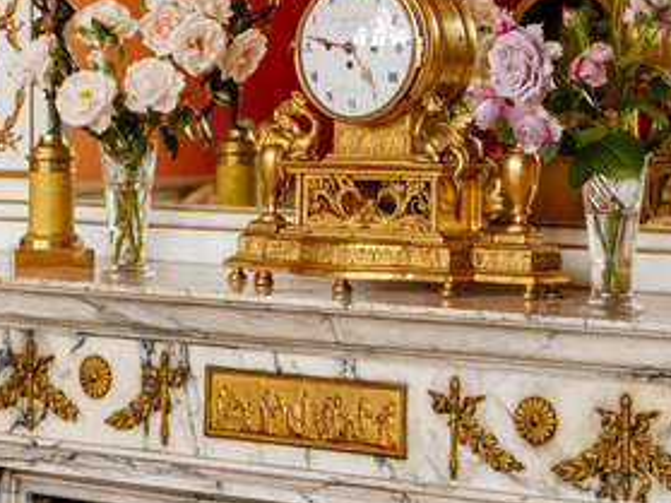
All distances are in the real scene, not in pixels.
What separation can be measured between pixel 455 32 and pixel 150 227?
918mm

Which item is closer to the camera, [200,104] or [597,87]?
[597,87]

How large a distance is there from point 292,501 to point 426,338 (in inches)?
15.0

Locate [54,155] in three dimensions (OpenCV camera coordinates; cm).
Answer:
(-48, -17, 379)

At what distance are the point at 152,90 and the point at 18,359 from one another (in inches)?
19.5

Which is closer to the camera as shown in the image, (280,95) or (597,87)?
(597,87)

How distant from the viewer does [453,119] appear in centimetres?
328

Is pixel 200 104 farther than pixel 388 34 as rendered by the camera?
Yes

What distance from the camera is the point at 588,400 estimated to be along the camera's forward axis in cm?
296

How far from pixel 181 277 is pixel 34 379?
0.29 metres

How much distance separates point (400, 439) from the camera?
314 cm

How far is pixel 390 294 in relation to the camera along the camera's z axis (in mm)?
3218

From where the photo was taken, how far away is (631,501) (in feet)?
9.61

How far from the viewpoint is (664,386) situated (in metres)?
2.89

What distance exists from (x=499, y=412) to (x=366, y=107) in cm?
52

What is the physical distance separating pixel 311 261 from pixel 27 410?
61 centimetres

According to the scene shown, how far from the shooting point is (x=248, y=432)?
3.31m

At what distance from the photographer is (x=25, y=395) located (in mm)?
3605

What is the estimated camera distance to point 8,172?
4.21 m

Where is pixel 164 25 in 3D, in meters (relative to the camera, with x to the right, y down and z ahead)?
(-0.28, -0.37, 3.58)

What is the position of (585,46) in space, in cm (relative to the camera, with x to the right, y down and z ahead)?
(37, -30, 329)
